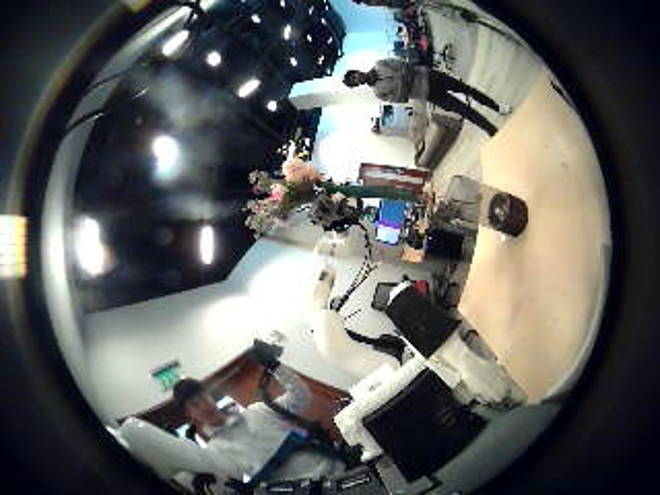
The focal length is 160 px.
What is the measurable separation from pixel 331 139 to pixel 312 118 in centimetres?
128.9

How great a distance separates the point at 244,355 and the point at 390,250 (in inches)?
115.48

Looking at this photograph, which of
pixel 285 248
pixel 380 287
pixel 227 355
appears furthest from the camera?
pixel 285 248

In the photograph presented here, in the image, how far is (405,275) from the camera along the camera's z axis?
76.14 inches

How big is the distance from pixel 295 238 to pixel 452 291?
2.988 m

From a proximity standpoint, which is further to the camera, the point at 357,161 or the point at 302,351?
the point at 357,161

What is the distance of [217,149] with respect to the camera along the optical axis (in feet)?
7.647

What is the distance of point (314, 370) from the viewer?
1.329 metres

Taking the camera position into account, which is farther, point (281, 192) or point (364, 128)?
point (364, 128)

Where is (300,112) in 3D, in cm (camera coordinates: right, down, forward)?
(-87.5, -473.7, 451.4)

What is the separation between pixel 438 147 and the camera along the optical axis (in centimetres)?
230.3

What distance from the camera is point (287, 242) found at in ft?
11.471

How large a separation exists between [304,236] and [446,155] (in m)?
3.368

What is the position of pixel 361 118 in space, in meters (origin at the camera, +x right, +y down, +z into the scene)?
(1.116, -3.717, 3.760)

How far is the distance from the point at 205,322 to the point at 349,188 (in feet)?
7.301

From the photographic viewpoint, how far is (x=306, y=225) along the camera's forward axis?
320.6 cm

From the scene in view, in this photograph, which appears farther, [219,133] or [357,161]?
[357,161]

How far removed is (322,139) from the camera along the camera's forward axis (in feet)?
14.106

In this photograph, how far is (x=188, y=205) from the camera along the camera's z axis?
82.19 inches

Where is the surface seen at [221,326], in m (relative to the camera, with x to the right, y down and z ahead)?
(-1.268, 1.030, 1.555)

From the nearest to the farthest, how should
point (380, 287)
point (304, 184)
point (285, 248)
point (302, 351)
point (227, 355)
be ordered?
point (304, 184)
point (227, 355)
point (302, 351)
point (380, 287)
point (285, 248)

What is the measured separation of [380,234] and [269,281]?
1992 millimetres

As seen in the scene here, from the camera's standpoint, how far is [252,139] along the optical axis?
3045 millimetres
